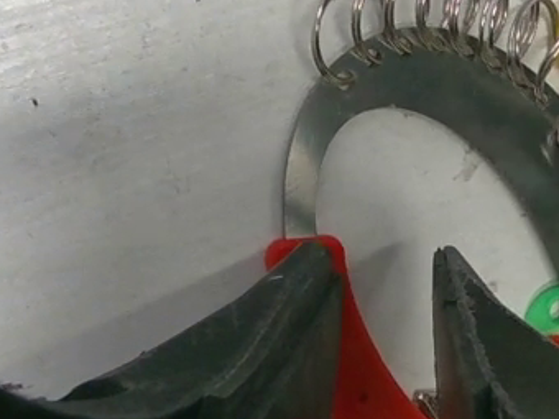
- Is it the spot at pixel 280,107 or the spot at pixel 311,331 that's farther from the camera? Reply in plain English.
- Between the spot at pixel 280,107 and the spot at pixel 311,331, the greater distance from the camera belongs to the spot at pixel 280,107.
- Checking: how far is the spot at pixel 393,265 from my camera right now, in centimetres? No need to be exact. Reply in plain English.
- The spot at pixel 393,265 has a depth from the camera of 17 cm.
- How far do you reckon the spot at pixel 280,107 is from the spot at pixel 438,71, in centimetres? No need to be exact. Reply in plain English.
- The spot at pixel 280,107 and the spot at pixel 438,71 sit about 4 cm from each other.
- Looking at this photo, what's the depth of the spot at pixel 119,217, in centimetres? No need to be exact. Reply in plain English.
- The spot at pixel 119,217 has a depth from the camera of 15 cm.
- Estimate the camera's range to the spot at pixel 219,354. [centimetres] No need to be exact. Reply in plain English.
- The distance from the camera to the spot at pixel 219,354 is 9 cm.
